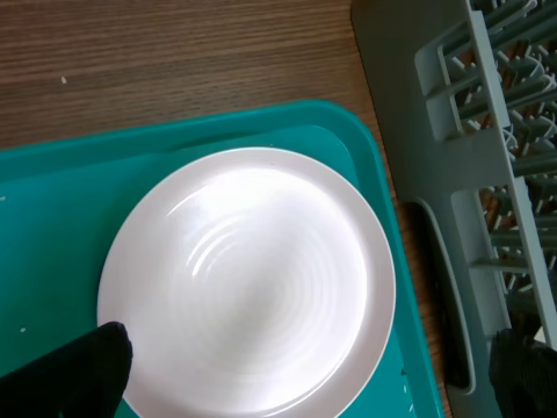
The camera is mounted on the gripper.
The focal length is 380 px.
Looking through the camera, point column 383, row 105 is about 28cm away.
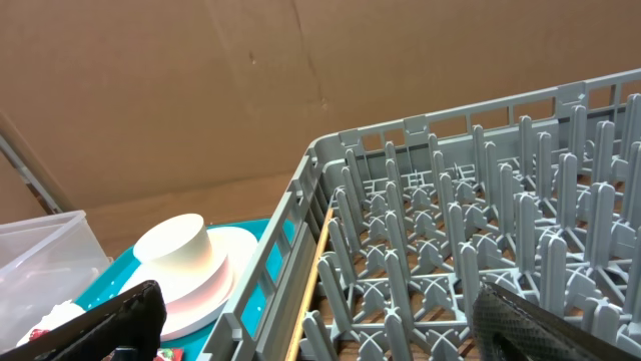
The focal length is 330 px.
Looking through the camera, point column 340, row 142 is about 48cm away.
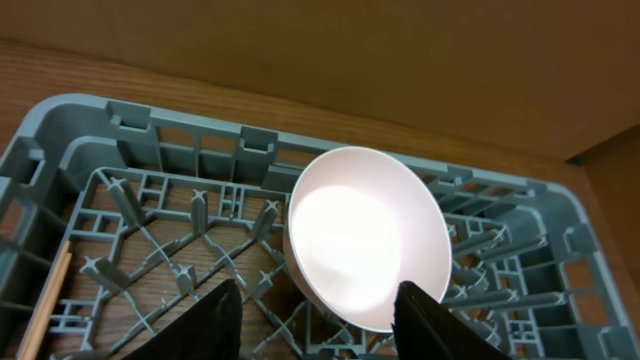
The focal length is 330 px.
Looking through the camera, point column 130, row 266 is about 27cm away.
